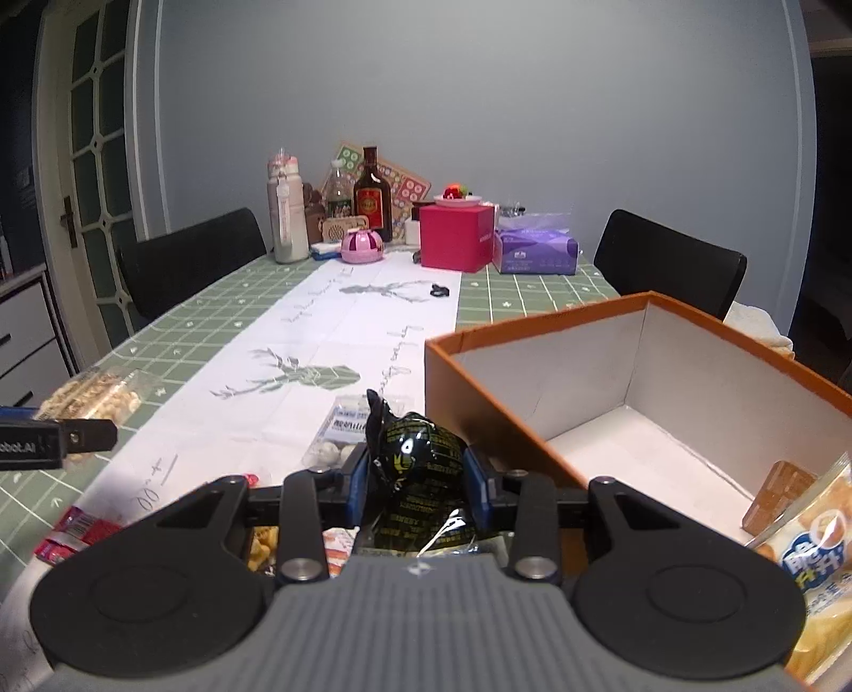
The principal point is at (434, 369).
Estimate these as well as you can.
1. How many centimetres is the purple tissue pack from the camera along each axis? The axes are x right, y down, z forward; give signed x, y, z.
(18.3, -19.8, 69.4)
2. What are the camera-frame x, y, z coordinates of the bottle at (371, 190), in centimetres? The axes are x right, y down, z forward.
(-12.5, -42.4, 93.7)
